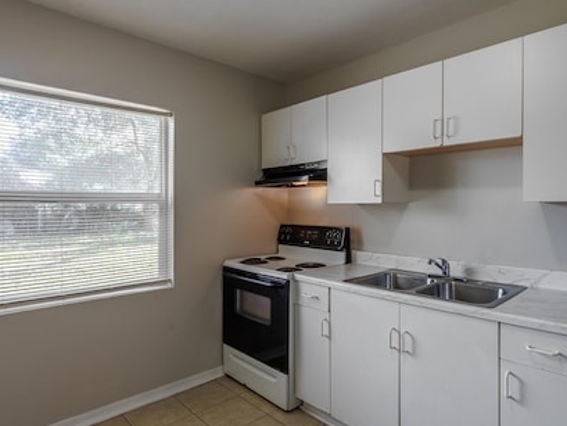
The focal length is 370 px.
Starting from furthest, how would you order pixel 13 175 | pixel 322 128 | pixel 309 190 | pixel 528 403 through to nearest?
pixel 309 190, pixel 322 128, pixel 13 175, pixel 528 403

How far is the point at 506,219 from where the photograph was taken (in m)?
2.06

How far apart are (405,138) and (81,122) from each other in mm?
2056

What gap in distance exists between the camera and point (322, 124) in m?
2.71

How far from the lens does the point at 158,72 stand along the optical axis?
2.70 meters

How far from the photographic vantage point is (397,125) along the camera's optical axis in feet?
7.28

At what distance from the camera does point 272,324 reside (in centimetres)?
258

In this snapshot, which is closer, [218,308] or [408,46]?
[408,46]

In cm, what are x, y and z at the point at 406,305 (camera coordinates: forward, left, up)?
(185, -64, -47)

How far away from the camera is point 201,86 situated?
2926mm

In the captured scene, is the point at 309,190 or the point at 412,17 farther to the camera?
the point at 309,190

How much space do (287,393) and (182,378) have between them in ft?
2.87

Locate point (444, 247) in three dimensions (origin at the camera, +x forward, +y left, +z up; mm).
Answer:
(2351, -1060, -227)

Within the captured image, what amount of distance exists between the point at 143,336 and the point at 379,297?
170 centimetres

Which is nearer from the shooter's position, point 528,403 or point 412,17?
point 528,403

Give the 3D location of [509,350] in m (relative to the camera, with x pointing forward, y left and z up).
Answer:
(1.49, -0.95, -0.58)

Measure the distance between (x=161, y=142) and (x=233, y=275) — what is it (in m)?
1.15

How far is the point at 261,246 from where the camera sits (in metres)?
3.33

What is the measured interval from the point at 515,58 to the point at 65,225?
271cm

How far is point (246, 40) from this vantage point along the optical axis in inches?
103

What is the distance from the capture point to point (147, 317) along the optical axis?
2684 millimetres

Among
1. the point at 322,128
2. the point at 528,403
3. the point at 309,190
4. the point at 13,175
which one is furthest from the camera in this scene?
the point at 309,190

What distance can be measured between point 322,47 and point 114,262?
2.13 m
